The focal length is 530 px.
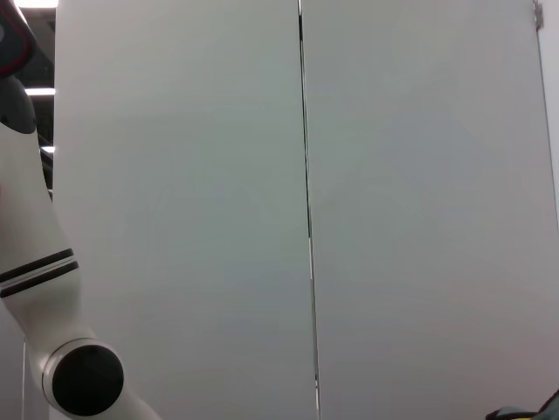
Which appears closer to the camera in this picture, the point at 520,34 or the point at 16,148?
the point at 16,148

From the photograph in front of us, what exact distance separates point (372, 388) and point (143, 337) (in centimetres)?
33.1

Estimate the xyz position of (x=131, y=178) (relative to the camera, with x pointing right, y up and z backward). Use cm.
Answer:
(-22.6, 4.8, -78.0)

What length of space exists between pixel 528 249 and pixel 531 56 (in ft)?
0.993

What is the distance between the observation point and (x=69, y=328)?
44.1cm

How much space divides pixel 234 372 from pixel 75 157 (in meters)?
0.388

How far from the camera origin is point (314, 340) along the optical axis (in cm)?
76.1

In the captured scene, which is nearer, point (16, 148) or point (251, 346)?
point (16, 148)

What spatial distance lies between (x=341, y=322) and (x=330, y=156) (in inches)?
9.70

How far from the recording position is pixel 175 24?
0.818 meters

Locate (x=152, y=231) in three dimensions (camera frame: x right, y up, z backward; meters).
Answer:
(-0.193, -0.029, -0.771)

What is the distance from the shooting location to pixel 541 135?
0.817 m

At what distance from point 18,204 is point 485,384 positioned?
2.134 ft

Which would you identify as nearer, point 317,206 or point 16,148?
point 16,148

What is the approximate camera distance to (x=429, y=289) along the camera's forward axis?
0.777 meters

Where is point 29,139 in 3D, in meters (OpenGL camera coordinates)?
(-0.212, 0.059, -0.441)

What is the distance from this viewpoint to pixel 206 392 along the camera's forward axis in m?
0.743

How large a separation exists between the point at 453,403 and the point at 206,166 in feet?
1.614

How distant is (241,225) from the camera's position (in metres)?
0.778

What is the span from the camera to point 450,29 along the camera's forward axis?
834 mm

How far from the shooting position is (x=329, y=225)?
78.4 centimetres
